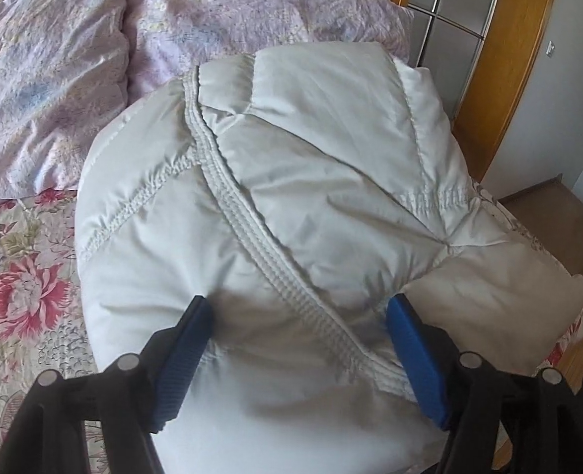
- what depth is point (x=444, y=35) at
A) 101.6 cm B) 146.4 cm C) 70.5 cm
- A
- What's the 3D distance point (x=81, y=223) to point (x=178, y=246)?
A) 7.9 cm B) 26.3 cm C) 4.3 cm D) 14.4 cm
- A
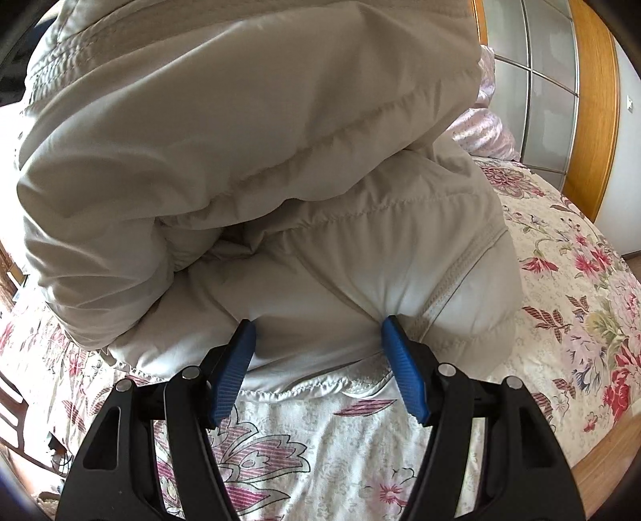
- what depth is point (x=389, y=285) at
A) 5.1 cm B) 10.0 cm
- B
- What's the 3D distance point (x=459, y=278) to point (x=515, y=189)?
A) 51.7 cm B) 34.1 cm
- B
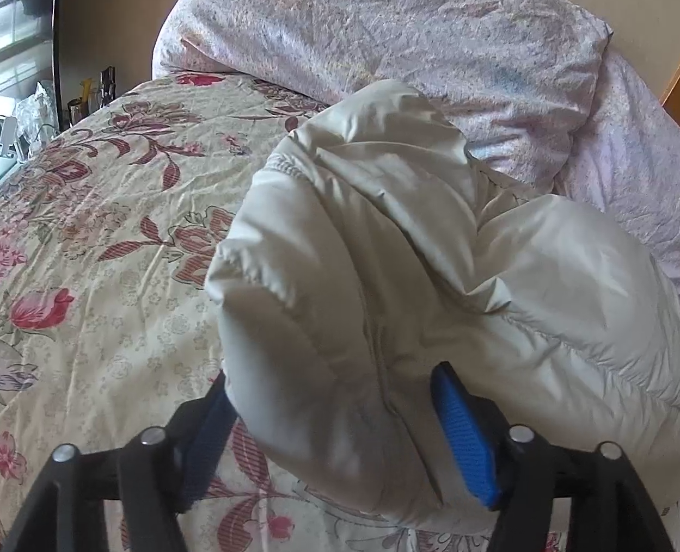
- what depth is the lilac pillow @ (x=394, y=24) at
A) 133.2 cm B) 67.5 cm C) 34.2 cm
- C
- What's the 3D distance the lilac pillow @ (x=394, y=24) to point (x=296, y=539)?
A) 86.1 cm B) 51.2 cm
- B
